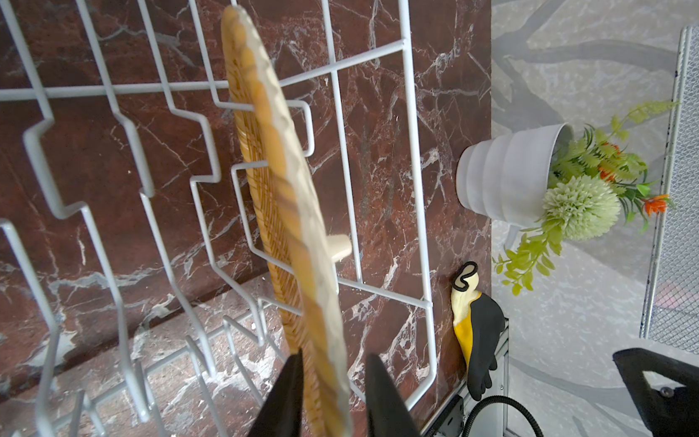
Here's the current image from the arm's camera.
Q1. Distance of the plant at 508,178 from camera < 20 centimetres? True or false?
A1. false

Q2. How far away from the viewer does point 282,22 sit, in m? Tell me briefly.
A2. The estimated depth of point 282,22 from the camera is 0.214 metres.

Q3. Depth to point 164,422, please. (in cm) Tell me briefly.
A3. The depth of point 164,422 is 19.3 centimetres.

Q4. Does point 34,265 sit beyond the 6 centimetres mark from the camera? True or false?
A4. true

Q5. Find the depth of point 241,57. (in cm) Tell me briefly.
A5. Measured from the camera, point 241,57 is 6.5 centimetres away.

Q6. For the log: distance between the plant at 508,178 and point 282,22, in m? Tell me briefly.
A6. As the crow flies, the plant at 508,178 to point 282,22 is 0.300 metres.

